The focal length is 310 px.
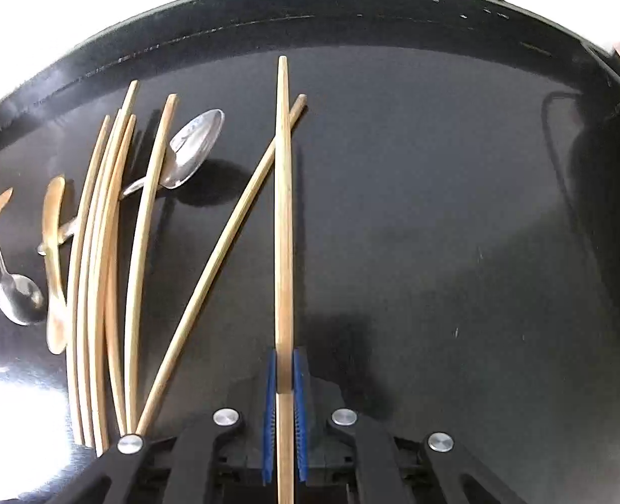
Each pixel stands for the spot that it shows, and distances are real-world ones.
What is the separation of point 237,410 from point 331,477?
0.113ft

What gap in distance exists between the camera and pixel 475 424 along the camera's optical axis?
4.57 inches

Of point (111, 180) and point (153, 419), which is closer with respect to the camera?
point (153, 419)

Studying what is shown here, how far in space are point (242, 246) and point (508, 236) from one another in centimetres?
14.2

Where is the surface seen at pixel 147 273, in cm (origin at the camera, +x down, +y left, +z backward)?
(1.0, 8.5, -14.6)

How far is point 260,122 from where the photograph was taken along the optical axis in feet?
0.555

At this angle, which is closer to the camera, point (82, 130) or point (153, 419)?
point (153, 419)

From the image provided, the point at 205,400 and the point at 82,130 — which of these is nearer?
the point at 205,400

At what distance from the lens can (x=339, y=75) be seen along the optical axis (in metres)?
0.179

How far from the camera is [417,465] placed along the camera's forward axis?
0.063 metres

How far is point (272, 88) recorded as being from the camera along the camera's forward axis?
17.8 centimetres

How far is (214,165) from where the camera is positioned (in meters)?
0.162

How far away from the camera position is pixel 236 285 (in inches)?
5.57

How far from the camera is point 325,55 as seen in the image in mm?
187

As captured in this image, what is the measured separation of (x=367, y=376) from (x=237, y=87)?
0.616 feet

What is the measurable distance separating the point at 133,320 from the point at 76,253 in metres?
0.065

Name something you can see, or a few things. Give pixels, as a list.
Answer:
- large metal spoon [192, 147]
- dark cable [559, 180]

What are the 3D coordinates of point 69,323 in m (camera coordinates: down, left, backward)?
(0.038, 0.141, -0.136)
